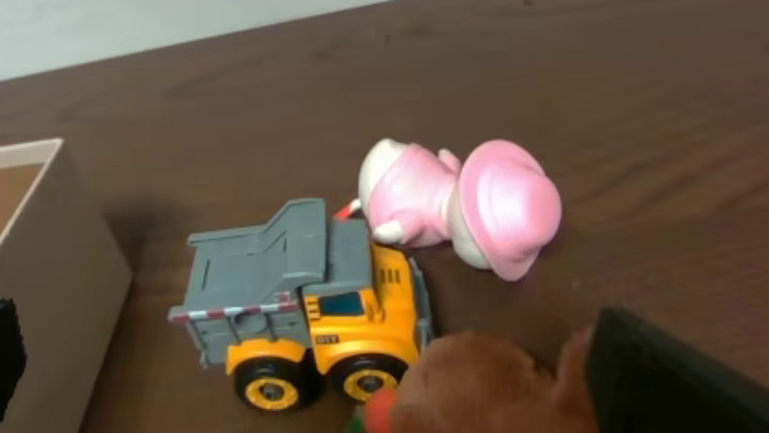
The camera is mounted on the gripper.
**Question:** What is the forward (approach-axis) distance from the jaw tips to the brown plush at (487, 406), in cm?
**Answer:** ~5.5 cm.

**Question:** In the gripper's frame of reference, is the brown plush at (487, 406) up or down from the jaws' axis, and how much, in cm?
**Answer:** Down: 7.6 cm.

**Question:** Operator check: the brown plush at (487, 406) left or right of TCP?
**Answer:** Right.

